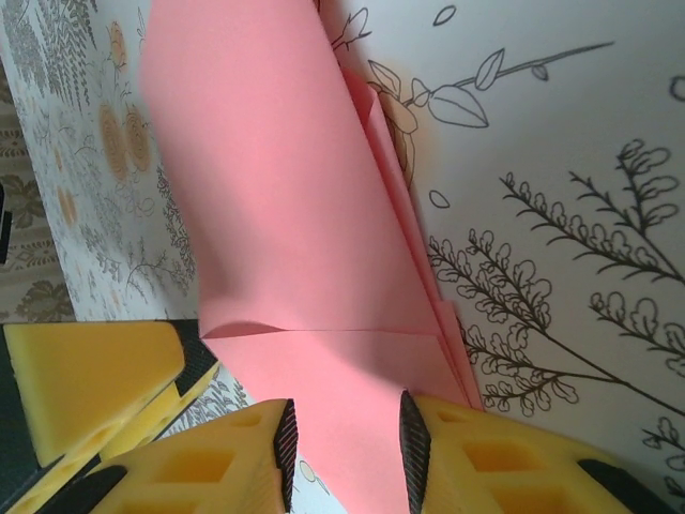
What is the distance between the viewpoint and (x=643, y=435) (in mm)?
60

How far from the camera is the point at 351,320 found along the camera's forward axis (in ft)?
0.322

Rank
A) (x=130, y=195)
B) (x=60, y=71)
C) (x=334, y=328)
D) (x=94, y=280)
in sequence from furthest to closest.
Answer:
(x=94, y=280) > (x=60, y=71) > (x=130, y=195) > (x=334, y=328)

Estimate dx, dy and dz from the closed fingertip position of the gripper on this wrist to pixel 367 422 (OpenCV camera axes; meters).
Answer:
(0.004, 0.007, 0.013)

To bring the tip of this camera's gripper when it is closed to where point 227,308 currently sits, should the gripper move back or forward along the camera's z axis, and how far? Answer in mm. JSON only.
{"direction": "forward", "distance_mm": 46}

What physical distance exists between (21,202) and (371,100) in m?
0.614

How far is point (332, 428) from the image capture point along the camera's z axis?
0.390ft

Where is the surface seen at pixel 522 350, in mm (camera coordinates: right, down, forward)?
(30, 16, 71)

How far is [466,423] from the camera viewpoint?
75mm

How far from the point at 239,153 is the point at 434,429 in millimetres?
82

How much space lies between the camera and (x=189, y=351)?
148mm

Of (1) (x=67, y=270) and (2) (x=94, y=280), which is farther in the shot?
(1) (x=67, y=270)

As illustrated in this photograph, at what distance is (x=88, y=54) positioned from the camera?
212 mm

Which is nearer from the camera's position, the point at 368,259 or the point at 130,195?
the point at 368,259

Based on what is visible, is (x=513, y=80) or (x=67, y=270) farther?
(x=67, y=270)

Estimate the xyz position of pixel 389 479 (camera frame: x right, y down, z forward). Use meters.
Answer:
(0.011, 0.058, 0.108)

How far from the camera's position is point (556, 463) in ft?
0.204

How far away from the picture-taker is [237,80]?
103 mm

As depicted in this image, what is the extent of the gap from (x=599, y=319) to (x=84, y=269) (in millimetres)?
436

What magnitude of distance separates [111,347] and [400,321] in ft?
0.259

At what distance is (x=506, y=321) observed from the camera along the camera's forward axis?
2.85 inches

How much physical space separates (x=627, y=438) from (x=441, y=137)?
5.6 centimetres

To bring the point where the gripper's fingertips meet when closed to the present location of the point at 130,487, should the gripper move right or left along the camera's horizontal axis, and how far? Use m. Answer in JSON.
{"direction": "left", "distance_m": 0.031}

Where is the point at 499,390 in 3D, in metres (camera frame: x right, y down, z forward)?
(0.028, 0.025, 0.077)

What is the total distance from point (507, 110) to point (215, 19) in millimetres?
79

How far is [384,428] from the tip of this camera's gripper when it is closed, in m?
0.014

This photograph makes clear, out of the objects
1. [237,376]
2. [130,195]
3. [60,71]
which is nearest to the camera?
[237,376]
